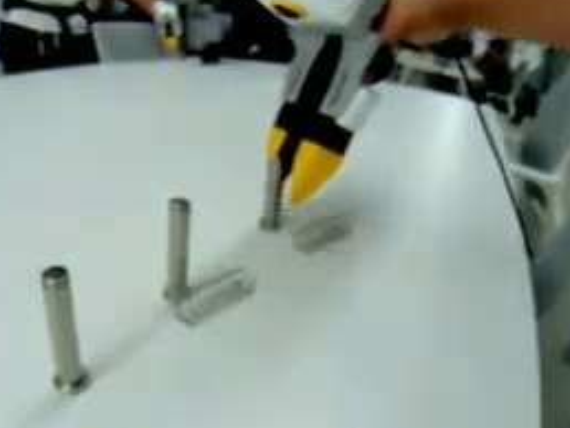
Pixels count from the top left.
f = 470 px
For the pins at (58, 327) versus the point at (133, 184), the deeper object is the point at (133, 184).
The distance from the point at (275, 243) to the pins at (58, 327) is 19 centimetres.
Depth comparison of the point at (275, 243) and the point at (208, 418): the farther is the point at (275, 243).
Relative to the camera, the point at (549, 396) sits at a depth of 27 centimetres.
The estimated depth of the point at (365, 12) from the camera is 28 centimetres.
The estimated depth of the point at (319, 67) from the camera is 34 centimetres.
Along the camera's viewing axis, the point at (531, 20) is 29 centimetres out.
